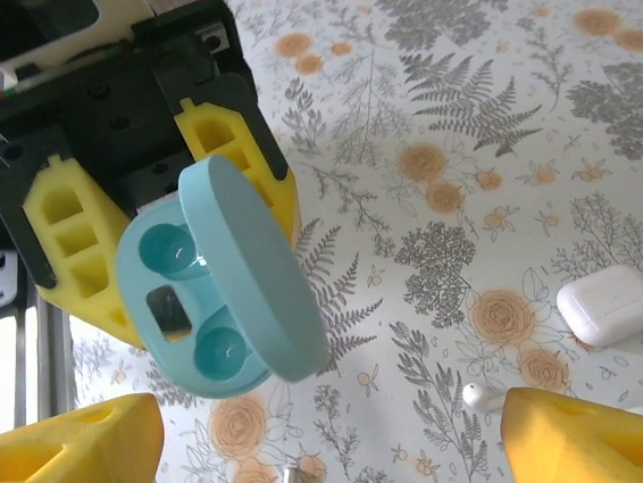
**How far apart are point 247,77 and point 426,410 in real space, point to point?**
Roughly 8.9 in in a straight line.

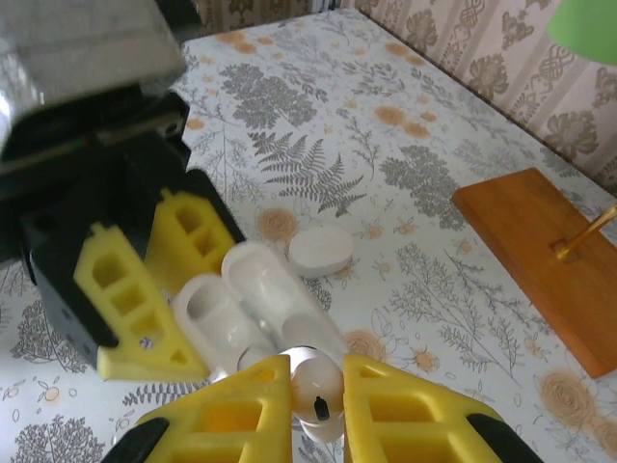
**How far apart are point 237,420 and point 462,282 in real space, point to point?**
Roughly 12.9 in in a straight line.

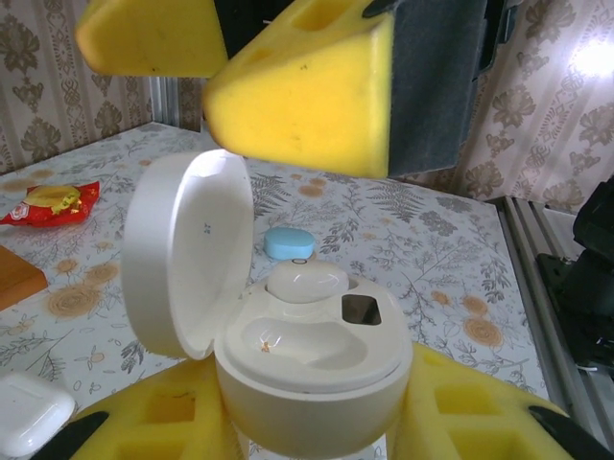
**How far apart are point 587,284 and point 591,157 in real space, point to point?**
Roughly 13.3 in in a straight line.

